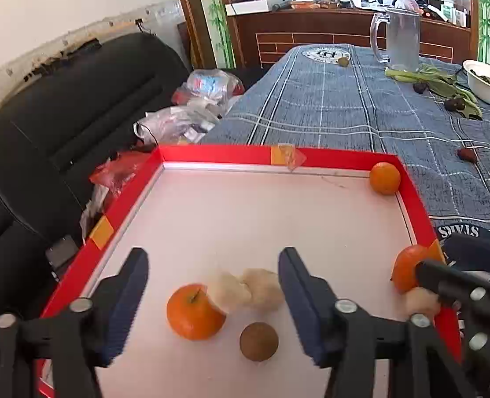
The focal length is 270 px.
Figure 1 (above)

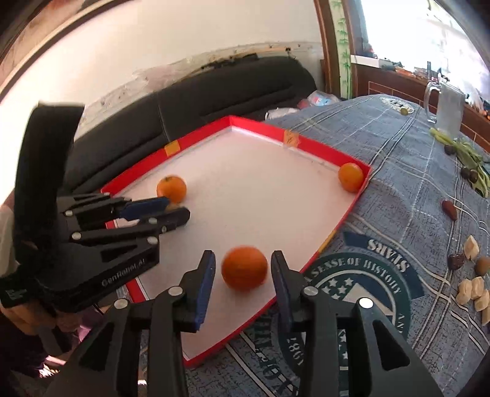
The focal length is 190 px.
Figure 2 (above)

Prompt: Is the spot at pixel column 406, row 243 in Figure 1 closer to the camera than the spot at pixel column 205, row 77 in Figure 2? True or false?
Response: True.

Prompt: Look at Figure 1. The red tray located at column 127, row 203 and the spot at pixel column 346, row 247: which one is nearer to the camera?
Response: The spot at pixel column 346, row 247.

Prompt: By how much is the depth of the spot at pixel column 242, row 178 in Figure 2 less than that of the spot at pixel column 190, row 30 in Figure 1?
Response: 40.7 inches.

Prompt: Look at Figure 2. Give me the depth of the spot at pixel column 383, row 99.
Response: Roughly 15.3 inches.

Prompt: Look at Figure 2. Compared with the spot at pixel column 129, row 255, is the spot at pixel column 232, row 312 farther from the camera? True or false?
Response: True.

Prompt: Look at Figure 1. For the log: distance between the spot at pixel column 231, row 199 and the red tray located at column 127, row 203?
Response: Roughly 3.8 inches.

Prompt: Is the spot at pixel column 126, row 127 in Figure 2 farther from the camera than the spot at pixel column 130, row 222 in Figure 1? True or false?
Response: True.

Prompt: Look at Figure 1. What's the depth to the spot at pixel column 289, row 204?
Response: Roughly 9.4 inches.

